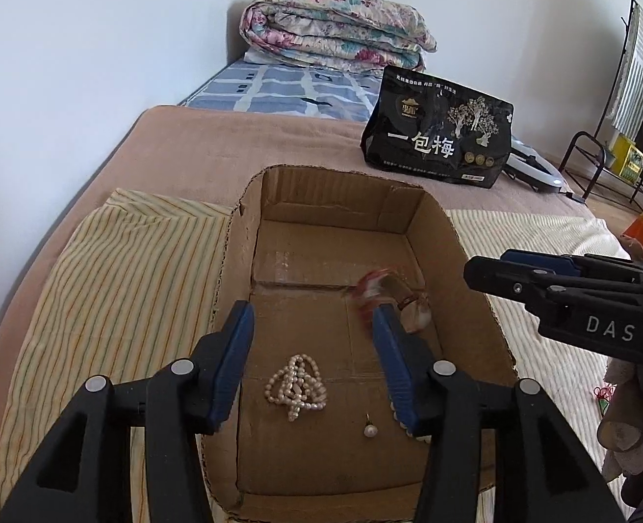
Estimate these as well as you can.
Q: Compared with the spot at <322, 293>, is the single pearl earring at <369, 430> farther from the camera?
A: nope
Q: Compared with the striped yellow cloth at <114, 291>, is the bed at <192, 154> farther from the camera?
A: yep
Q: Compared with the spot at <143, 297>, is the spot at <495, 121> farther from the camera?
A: yep
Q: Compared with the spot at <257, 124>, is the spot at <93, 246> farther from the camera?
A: nope
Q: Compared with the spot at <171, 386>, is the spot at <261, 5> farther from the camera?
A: yep
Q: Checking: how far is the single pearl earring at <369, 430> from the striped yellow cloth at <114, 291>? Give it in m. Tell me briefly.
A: About 0.220 metres, straight-line.
